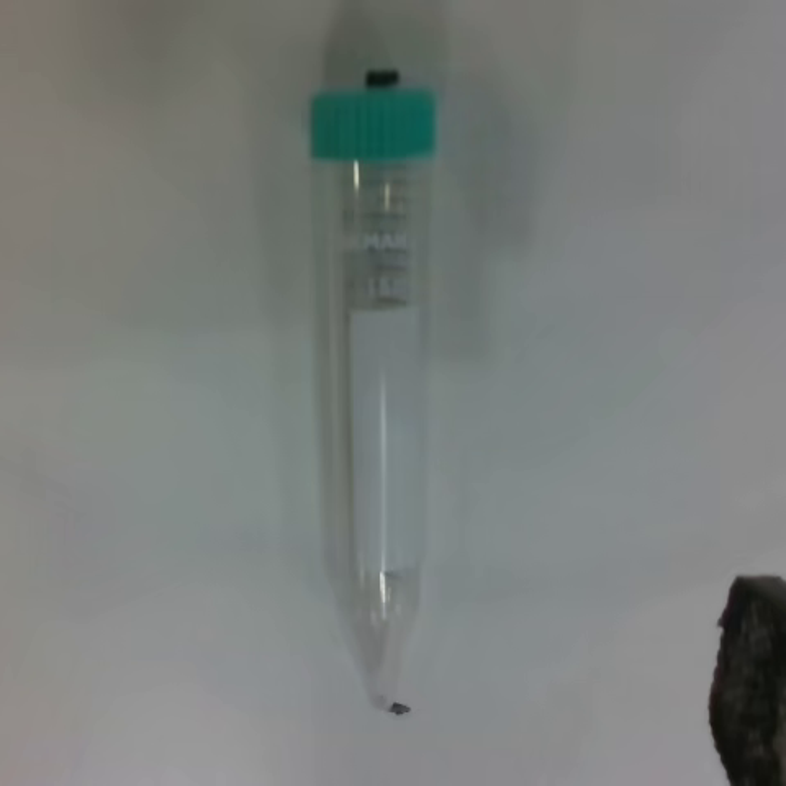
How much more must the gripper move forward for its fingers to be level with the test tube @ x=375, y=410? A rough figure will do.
~8 cm
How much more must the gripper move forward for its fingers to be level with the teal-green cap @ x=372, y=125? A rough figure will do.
~8 cm
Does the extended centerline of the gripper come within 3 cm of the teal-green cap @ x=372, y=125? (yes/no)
no
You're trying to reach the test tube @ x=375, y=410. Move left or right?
right
